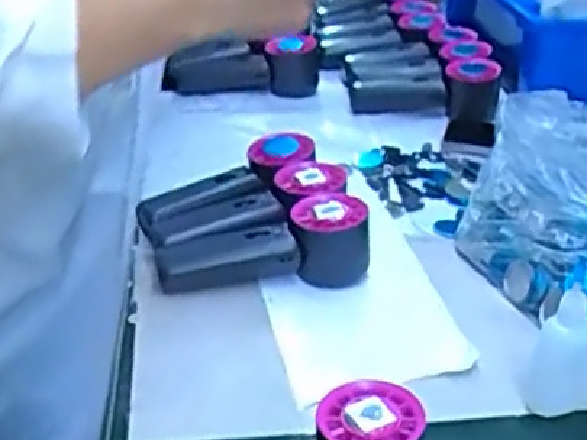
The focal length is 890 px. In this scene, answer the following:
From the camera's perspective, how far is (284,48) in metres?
1.016

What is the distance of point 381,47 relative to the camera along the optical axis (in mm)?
1120

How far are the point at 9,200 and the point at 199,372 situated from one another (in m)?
0.203

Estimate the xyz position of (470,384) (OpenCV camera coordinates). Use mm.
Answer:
(116, 108, 581)

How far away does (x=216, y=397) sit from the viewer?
573mm

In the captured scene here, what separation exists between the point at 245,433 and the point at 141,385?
0.278 ft

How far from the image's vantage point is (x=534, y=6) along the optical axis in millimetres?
995

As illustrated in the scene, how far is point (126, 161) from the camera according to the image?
0.748 metres

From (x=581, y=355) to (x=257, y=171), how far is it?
1.081 ft

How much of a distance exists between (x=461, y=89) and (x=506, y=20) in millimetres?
216

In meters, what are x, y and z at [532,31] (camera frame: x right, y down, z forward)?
(0.281, -0.222, 1.040)

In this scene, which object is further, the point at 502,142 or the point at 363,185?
the point at 363,185

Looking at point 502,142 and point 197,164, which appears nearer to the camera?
point 502,142

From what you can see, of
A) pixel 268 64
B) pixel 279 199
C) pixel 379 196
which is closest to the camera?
pixel 279 199

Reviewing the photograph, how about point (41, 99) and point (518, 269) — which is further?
point (518, 269)

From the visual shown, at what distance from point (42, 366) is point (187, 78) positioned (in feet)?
1.463

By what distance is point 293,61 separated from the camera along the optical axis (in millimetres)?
1021

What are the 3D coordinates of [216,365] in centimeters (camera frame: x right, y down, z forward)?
(-5.2, 9.9, 60.8)

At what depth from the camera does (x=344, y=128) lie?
954mm

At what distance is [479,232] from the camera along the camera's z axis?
719 millimetres

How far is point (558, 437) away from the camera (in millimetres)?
537

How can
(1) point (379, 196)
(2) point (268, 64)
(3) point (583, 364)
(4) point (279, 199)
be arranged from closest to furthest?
(3) point (583, 364) < (4) point (279, 199) < (1) point (379, 196) < (2) point (268, 64)

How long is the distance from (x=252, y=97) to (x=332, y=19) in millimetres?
296
